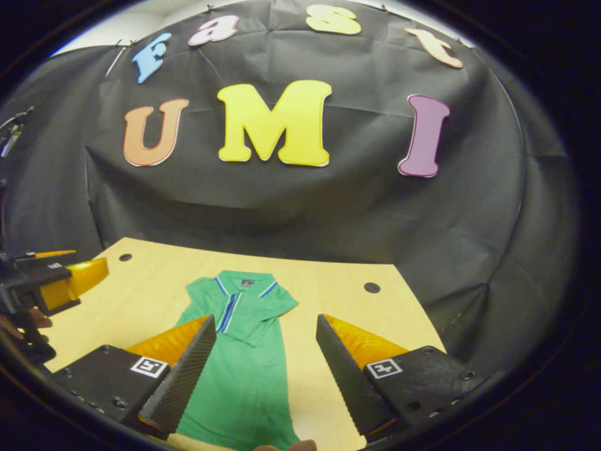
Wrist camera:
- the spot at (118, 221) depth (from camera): 68.0 centimeters.
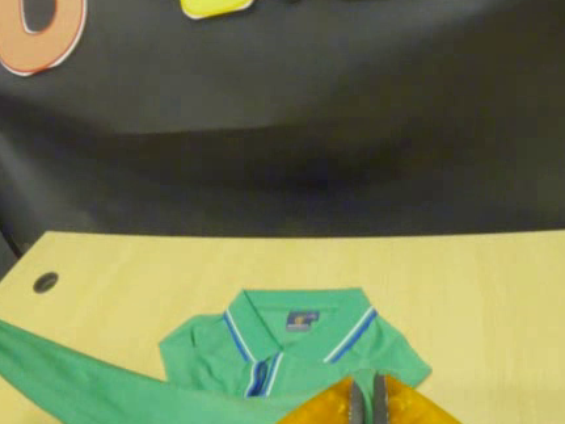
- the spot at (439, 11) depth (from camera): 35.5 centimeters.
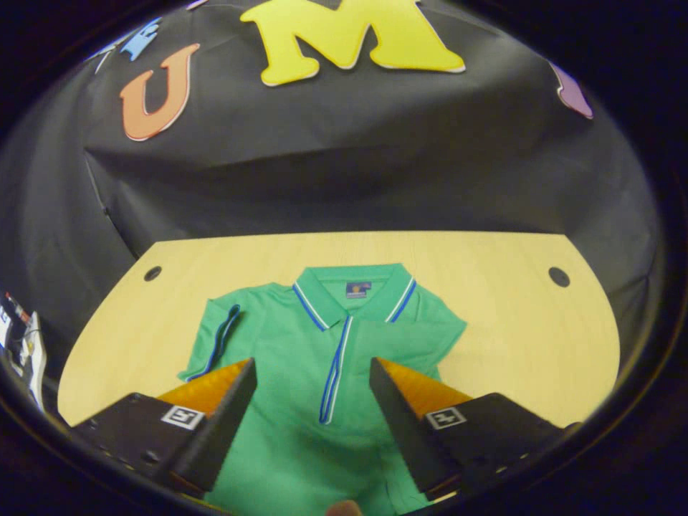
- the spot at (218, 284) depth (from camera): 34.8 centimeters.
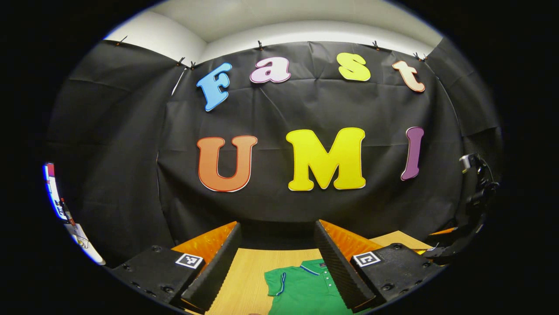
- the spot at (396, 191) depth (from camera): 49.9 centimeters.
